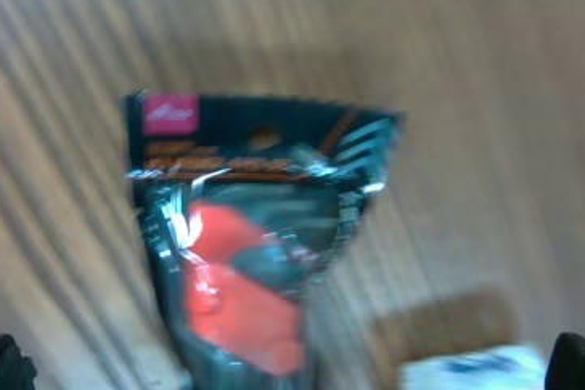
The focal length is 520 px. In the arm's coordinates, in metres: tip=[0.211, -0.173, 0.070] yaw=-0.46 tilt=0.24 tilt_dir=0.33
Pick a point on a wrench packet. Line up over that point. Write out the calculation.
Wrench packet: at (259, 170)
Where the gripper would land: (246, 231)
Offset right in the image ≈ 0.005 m
Offset up in the image ≈ 0.018 m
Image right, in the arm's axes = (cos(yaw), sin(yaw)) = (cos(-0.46), sin(-0.46)) = (0.896, -0.444)
Image up, in the arm's axes = (-sin(yaw), cos(yaw)) = (0.444, 0.896)
Move = offset right · image right + offset up · image up = 0.005 · (0.896, -0.444) + 0.018 · (0.444, 0.896) = (0.012, 0.014) m
Goal = tip + move = (0.211, -0.173) + (0.012, 0.014) = (0.223, -0.159) m
Length of the move = √(0.012² + 0.014²) = 0.018 m
Already lined up (within 0.02 m)? 0.018 < 0.02, so yes
